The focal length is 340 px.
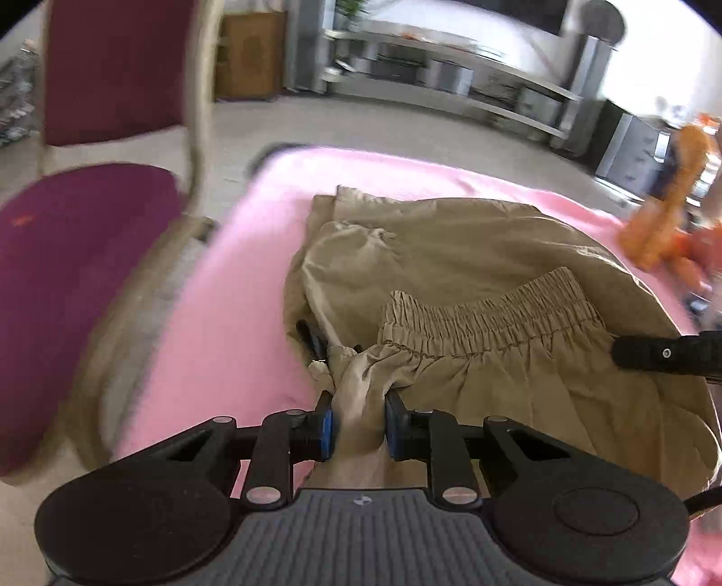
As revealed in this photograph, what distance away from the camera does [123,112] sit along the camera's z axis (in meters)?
0.279

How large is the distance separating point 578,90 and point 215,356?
7.873 ft

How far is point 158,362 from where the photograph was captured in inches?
7.92

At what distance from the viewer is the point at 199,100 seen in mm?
251

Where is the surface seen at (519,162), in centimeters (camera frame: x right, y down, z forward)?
(82.8, -82.8, 152.7)

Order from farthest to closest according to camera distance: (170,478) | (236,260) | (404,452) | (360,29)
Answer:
(360,29), (236,260), (404,452), (170,478)

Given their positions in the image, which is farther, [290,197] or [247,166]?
[247,166]

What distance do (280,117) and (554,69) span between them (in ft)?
5.880

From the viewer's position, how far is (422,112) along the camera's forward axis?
1.810 m

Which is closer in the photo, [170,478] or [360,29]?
[170,478]

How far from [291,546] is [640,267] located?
21.05 inches

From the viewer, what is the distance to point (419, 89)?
165.1 centimetres

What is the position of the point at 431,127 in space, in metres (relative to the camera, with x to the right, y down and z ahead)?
(0.369, -1.053, 1.631)

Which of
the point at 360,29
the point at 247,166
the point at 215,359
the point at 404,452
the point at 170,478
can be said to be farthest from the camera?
the point at 360,29

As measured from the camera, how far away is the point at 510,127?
1.848 metres

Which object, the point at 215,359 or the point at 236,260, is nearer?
the point at 215,359

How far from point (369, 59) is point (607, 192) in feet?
5.588

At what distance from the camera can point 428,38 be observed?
1.473 meters

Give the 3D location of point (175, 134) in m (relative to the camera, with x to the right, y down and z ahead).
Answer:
(-1.002, -0.965, 1.369)

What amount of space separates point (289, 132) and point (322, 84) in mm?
680

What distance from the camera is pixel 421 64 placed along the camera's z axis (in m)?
1.617

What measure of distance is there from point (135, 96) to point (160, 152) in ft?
4.239

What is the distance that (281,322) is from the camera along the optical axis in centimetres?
23.5
